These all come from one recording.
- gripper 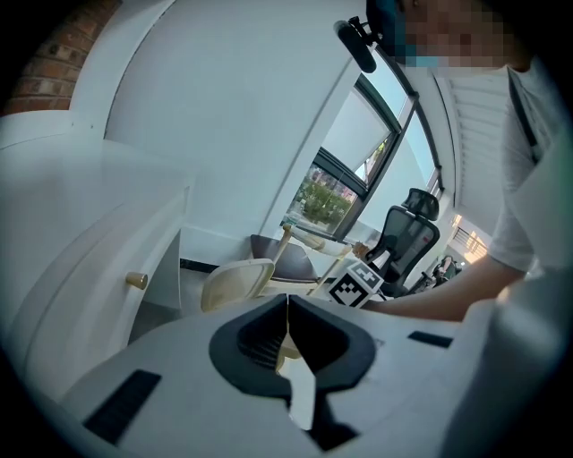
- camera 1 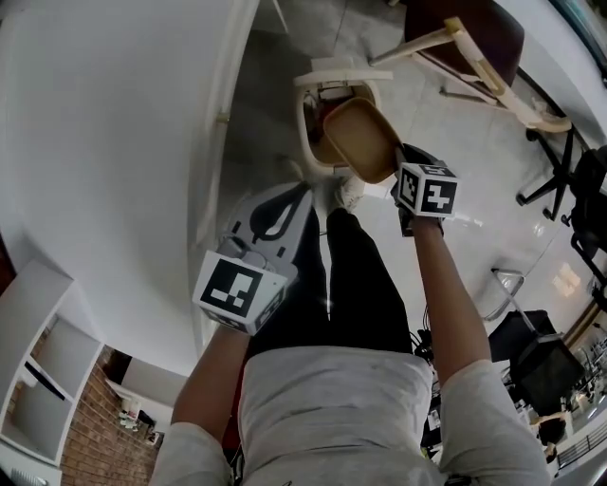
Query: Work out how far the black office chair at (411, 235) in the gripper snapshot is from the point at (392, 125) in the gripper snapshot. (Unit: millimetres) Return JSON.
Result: {"result_mm": 1135}
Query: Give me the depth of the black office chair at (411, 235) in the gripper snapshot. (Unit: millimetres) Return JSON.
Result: {"result_mm": 800}
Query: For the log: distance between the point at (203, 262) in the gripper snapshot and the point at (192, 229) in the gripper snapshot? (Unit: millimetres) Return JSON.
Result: {"result_mm": 254}
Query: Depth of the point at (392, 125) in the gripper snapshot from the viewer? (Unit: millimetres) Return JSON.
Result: {"result_mm": 961}
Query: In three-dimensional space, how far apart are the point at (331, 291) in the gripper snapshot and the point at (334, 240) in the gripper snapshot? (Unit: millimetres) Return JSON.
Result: {"result_mm": 1333}
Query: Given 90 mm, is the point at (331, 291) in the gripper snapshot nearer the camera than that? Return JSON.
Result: {"result": false}
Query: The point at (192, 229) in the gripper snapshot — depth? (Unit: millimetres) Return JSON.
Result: {"result_mm": 688}
